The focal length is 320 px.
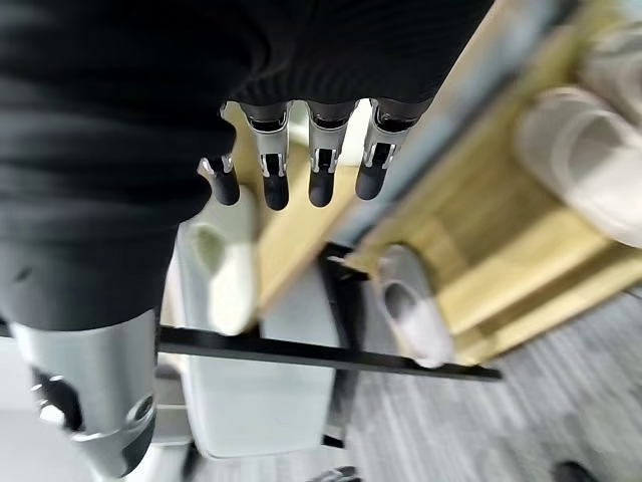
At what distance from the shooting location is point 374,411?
104.1cm

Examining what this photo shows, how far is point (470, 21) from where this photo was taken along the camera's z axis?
63mm

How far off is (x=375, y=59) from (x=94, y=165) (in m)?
0.06

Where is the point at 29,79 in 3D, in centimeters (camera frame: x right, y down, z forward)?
(-3.6, -2.3, 4.1)

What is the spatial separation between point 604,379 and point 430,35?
781 millimetres

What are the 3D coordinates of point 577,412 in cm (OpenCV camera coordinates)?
(52.1, 29.9, 60.5)

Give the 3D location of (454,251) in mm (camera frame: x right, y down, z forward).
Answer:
(274, -9, 584)

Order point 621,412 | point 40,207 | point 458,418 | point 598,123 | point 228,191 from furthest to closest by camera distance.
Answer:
point 458,418
point 621,412
point 598,123
point 228,191
point 40,207

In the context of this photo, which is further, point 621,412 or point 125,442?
point 621,412

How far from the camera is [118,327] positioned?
6.2 centimetres

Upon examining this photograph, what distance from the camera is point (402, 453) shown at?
0.94m

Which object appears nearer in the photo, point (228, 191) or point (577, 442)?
point (228, 191)

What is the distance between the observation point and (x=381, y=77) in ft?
0.25

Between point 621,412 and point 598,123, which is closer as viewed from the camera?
point 598,123

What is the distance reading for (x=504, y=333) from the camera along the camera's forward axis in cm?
61.7

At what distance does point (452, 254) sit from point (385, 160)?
1.648ft

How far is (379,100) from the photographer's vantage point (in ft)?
0.34

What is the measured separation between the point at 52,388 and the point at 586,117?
1.807 feet

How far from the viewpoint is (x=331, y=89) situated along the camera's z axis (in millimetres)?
78

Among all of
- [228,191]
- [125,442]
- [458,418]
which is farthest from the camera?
[458,418]

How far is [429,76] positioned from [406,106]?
0.069 ft

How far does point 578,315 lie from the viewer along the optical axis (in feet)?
2.07

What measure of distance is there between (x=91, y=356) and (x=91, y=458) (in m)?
0.03
